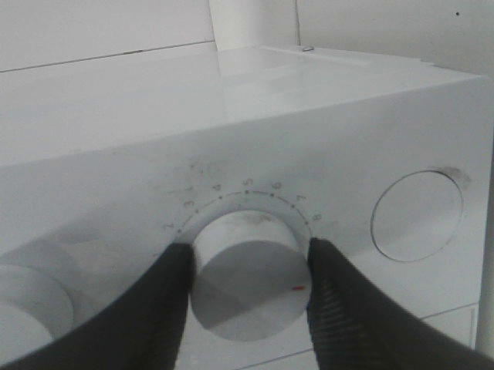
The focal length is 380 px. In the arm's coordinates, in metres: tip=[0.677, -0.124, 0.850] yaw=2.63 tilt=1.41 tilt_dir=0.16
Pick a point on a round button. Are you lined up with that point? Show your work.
Round button: at (417, 213)
Spot straight below the gripper: (247, 271)
Offset right in the image ≈ -0.008 m (measured parallel to the ground, though from here the point appears right of the landing spot)
Offset up in the image ≈ -0.002 m
Image right, in the arm's axes = (cos(yaw), sin(yaw)) = (cos(2.63), sin(2.63)) = (-0.872, 0.490)
Image up, in the arm's axes = (-sin(yaw), cos(yaw)) = (-0.490, -0.872)
Move = offset right × image right + offset up × image up = -0.008 × (-0.872, 0.490) + (-0.002) × (-0.490, -0.872) = (0.008, -0.002) m
Target = tip + move = (0.677, -0.124) + (0.008, -0.002) = (0.685, -0.126) m
Distance to move = √(0.008² + (-0.002)²) = 0.008 m
Lined up (within 0.02 m)? 0.008 < 0.02, so yes
